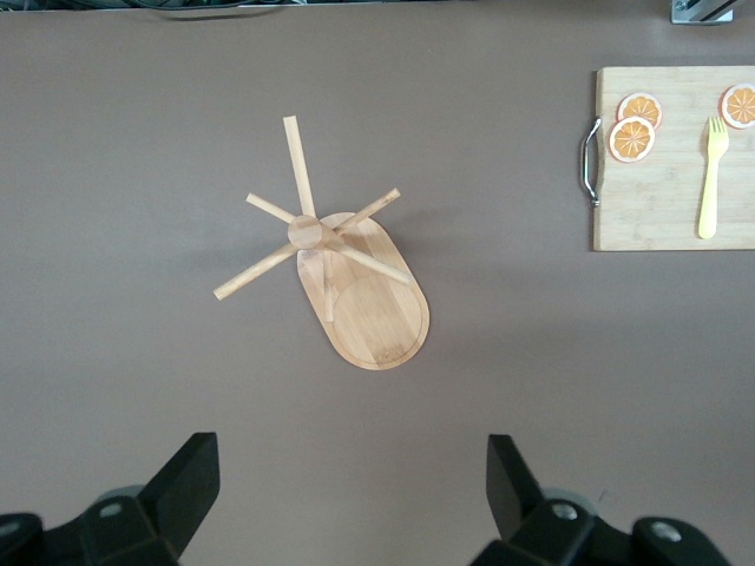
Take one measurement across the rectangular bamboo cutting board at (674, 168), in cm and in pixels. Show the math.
Physical size ≈ 23.6 cm
Opposite edges: (674, 67), (674, 249)
Size in pixels = 249 − 67 = 182 px
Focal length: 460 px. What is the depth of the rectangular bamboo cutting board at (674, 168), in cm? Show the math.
Depth = focal length × physical size / size in pixels = 460 × 23.6 / 182 = 59.6 cm
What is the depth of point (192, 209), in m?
0.604
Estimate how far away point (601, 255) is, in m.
0.623
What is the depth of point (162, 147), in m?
0.597
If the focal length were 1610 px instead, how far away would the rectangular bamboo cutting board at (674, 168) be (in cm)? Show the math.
Depth = focal length × physical size / size in pixels = 1610 × 23.6 / 182 = 208.8 cm
